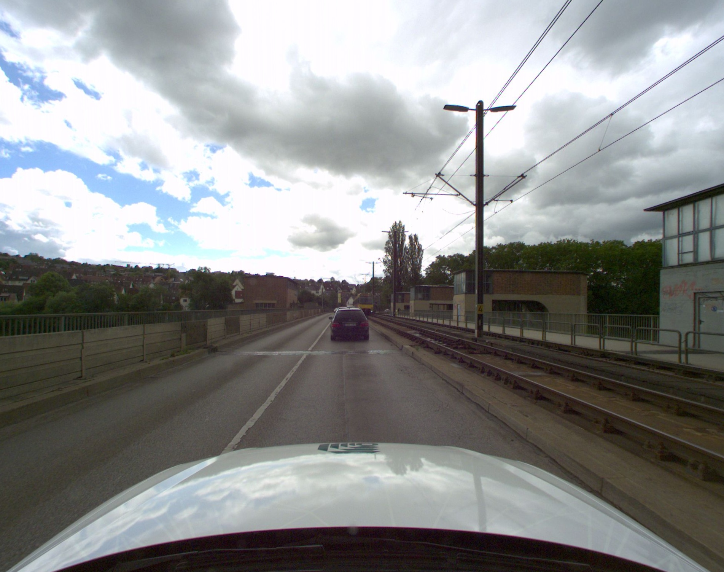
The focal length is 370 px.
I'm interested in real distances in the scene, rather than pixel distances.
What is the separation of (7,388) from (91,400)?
107cm

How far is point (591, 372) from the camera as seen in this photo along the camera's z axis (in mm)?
7011

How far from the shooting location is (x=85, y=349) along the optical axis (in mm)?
6741

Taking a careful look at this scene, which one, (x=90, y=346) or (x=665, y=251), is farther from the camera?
(x=665, y=251)

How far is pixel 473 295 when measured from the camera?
38550 mm

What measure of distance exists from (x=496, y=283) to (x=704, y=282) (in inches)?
978

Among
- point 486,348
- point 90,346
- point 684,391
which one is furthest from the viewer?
point 486,348

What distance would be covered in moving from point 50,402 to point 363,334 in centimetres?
1194

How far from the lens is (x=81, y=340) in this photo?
666 centimetres

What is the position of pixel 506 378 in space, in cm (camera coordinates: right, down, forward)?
(264, 169, 689)

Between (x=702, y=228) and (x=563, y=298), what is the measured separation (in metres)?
26.9

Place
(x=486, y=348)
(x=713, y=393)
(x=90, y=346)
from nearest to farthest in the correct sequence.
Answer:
(x=713, y=393), (x=90, y=346), (x=486, y=348)

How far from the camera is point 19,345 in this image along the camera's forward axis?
531 centimetres

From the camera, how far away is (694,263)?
45.7 ft

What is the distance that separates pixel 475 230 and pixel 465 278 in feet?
79.3

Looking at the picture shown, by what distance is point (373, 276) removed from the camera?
6751 cm

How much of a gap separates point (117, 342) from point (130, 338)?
50 centimetres

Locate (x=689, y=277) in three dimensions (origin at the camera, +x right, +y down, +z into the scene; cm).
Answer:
(1184, -29, 1410)

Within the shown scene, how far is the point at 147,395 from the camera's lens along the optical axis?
237 inches

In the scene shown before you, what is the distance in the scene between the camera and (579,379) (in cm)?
729

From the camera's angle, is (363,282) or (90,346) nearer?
(90,346)

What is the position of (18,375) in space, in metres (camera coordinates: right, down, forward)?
(-5.22, 1.33, 5.25)

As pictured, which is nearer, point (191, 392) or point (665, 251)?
point (191, 392)
